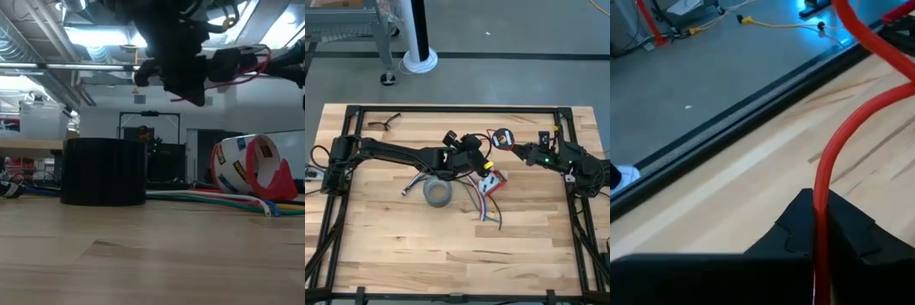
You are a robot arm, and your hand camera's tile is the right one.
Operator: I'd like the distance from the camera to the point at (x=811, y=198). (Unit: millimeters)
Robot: 91 mm
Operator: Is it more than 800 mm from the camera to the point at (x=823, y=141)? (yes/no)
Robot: No
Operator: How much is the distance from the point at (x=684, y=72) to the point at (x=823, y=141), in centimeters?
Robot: 216.9 cm
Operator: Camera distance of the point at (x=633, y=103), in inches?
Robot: 84.8 in
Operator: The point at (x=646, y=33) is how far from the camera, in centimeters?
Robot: 282.4 cm
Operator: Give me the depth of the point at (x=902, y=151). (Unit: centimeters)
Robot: 31.1 cm
